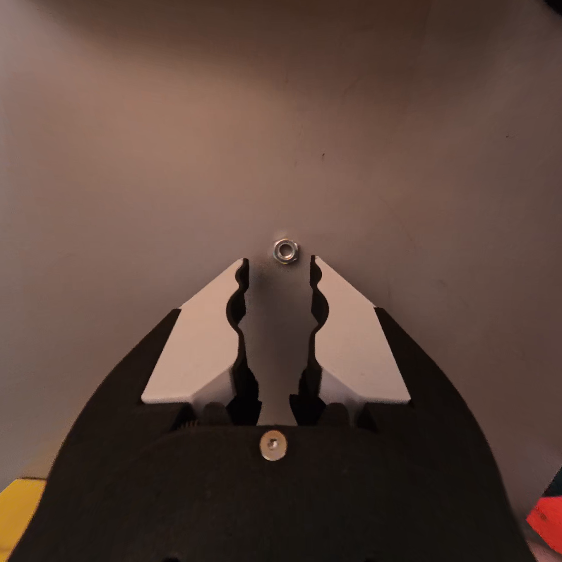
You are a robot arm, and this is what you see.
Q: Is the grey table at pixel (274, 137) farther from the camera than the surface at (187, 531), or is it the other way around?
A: the grey table at pixel (274, 137)
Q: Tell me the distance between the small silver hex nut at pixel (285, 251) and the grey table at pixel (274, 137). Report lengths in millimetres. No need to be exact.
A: 72 mm
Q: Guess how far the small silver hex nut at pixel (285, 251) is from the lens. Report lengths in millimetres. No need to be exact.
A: 167 mm
